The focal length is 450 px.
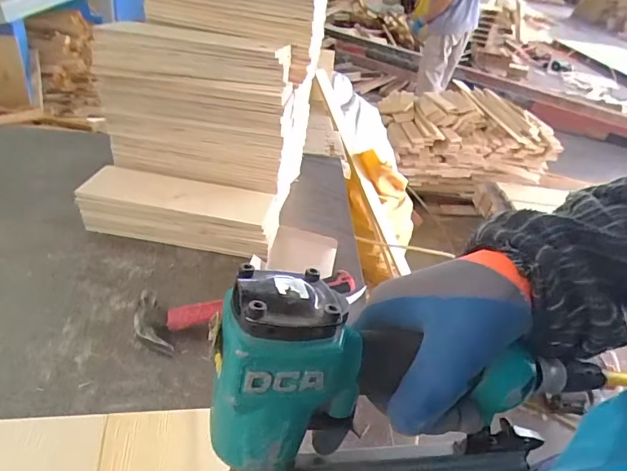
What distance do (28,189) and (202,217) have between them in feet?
1.423

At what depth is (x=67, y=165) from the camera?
117.8cm

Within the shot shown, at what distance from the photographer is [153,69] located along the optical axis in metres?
0.848

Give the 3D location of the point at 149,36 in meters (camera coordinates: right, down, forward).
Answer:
(-0.308, -0.373, 0.852)

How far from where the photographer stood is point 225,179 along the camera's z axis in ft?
3.055

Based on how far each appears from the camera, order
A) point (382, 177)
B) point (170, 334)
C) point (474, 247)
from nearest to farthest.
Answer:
point (474, 247)
point (170, 334)
point (382, 177)

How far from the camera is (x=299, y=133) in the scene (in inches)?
40.83

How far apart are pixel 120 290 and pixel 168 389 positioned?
216 millimetres

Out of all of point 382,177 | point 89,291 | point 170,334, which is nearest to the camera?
point 170,334

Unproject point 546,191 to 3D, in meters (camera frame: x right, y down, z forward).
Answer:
(1.315, -0.250, 2.561)

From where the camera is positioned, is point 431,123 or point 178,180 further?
point 431,123

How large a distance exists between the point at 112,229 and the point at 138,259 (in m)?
0.102

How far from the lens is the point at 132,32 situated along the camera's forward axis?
86.0 centimetres

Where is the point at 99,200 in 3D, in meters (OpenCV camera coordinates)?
(-0.393, -0.064, 0.836)

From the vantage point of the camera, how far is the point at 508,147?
2.563m

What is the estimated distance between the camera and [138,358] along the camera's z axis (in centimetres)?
63.3

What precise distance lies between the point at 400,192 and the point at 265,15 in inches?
42.60

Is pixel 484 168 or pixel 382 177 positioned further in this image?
pixel 484 168

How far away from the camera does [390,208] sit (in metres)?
1.828

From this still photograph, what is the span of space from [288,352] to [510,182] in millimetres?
2639

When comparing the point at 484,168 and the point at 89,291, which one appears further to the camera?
the point at 484,168

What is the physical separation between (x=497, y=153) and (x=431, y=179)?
0.416 m

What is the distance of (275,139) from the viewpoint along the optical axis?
876 millimetres
